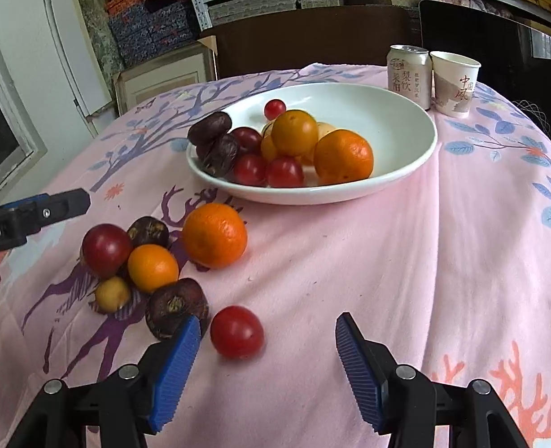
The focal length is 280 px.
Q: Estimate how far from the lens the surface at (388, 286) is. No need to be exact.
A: Approximately 16 centimeters.
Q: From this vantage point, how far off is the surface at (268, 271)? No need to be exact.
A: Approximately 18 centimeters.
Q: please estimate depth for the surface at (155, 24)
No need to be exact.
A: Approximately 107 centimeters.
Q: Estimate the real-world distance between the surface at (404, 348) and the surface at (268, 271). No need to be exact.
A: Approximately 10 centimeters.
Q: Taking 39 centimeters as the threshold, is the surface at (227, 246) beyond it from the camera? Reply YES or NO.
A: NO.
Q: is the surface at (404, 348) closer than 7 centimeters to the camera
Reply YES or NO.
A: NO.
